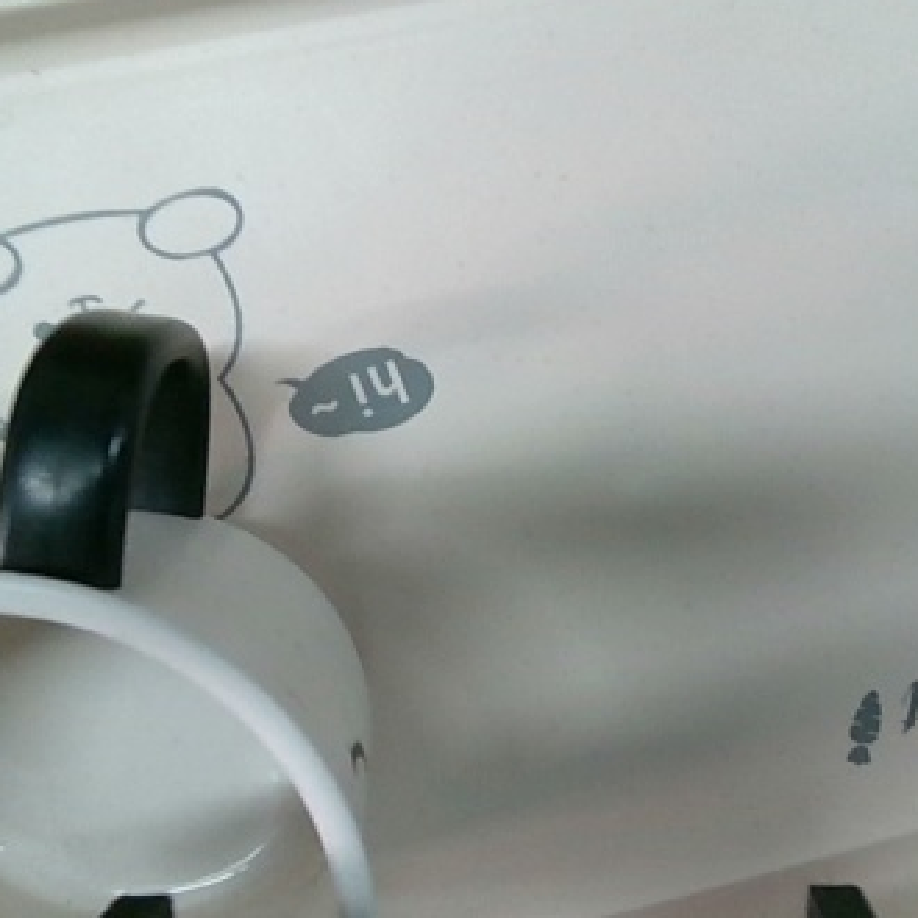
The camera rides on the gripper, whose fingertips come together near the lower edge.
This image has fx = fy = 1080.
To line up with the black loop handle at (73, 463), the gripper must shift left.
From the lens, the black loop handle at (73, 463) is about 0.139 metres away.
